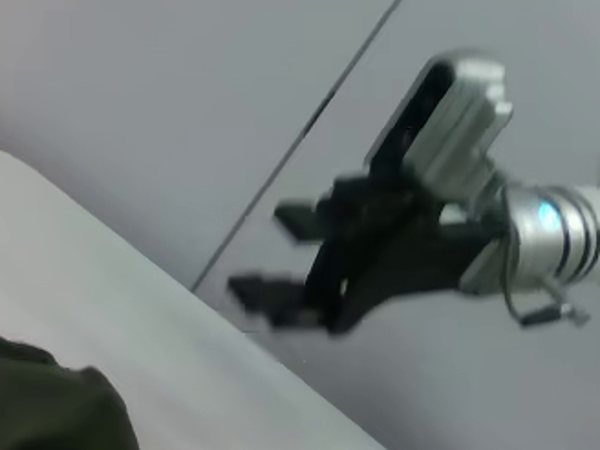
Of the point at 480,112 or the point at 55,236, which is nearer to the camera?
the point at 480,112

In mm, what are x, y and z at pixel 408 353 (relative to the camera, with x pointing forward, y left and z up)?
(908, -89, -105)

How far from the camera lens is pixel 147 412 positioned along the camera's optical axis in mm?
644

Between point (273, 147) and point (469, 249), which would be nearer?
point (469, 249)

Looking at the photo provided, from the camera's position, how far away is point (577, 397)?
2.893 feet

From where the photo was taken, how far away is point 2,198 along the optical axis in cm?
82.4

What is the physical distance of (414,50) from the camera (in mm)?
890

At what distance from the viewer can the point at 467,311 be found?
89.6 cm

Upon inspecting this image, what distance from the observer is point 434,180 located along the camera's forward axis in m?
0.58

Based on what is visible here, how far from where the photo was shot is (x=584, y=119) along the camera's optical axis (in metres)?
0.86

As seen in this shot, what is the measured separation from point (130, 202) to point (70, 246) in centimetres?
13.5

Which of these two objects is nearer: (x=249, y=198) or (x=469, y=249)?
(x=469, y=249)

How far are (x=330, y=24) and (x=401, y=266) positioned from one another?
0.36 metres

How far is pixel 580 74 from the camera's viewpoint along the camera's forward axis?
862 mm

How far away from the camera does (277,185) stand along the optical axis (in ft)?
3.03

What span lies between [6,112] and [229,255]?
234mm

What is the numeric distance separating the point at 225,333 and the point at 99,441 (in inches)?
14.40

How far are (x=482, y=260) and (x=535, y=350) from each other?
11.79 inches

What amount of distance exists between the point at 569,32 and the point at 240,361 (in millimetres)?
357

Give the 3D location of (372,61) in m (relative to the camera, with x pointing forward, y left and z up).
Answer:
(0.899, -0.058, 0.132)

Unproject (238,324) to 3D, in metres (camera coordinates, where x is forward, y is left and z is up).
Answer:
(0.931, 0.051, -0.084)
